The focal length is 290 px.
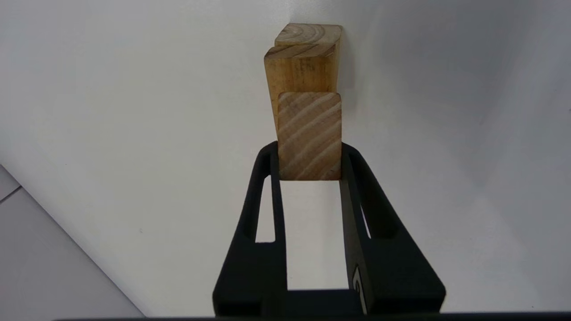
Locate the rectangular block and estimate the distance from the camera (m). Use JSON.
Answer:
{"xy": [309, 133], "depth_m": 0.103}

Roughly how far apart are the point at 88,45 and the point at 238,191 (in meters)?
0.152

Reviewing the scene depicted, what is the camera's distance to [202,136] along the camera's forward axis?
0.726ft

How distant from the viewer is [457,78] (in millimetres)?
147

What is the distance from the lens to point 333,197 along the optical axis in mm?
227

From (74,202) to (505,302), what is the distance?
0.479 metres

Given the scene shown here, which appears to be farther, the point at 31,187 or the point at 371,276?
the point at 31,187

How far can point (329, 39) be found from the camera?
126 millimetres

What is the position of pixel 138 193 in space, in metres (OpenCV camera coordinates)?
(-0.157, 0.031, 0.299)

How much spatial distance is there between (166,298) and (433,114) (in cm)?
52.0

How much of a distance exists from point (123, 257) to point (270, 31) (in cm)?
41.6

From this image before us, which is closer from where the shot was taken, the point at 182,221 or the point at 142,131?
the point at 142,131

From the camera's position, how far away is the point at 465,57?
0.460ft

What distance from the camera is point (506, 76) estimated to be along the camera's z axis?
141 millimetres

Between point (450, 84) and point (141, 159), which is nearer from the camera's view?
point (450, 84)

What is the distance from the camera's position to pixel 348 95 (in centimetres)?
16.8

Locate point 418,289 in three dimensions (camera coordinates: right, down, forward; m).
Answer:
(0.028, 0.027, 0.061)

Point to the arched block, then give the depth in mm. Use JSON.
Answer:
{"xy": [299, 67], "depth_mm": 118}

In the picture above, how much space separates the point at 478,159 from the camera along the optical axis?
0.569 ft
